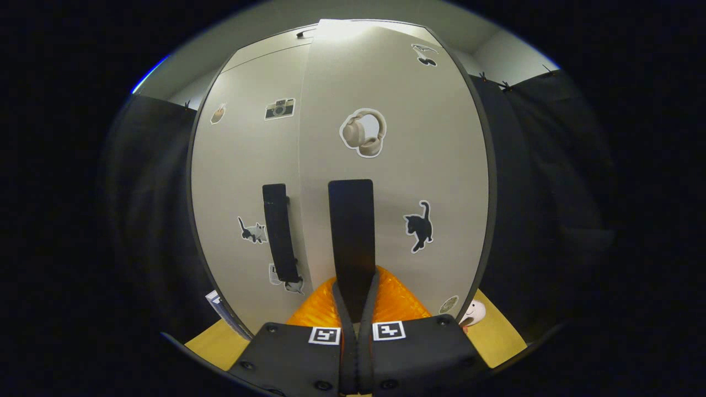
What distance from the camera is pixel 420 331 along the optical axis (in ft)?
0.166

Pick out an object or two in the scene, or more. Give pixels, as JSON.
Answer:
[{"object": "handle", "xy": [351, 237]}]
